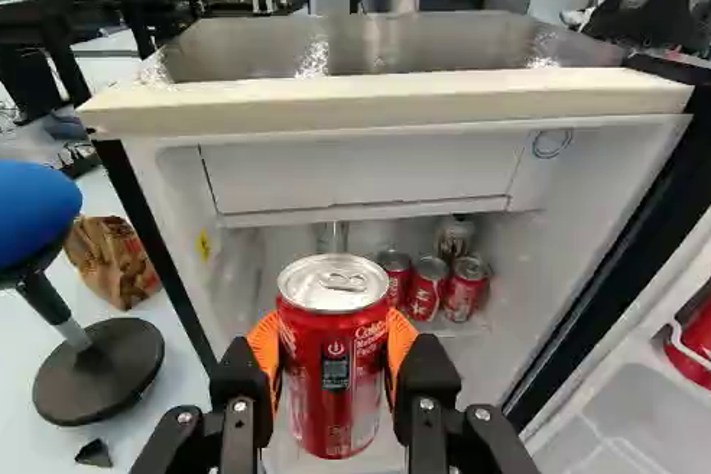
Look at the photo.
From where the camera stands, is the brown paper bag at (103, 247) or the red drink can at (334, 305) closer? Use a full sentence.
Measured from the camera, the closer of the brown paper bag at (103, 247) and the red drink can at (334, 305) is the red drink can.

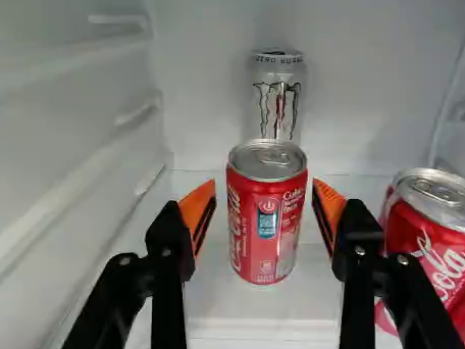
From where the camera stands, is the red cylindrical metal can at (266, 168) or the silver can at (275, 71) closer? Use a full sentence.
Measured from the camera, the closer of the red cylindrical metal can at (266, 168) and the silver can at (275, 71) is the red cylindrical metal can.

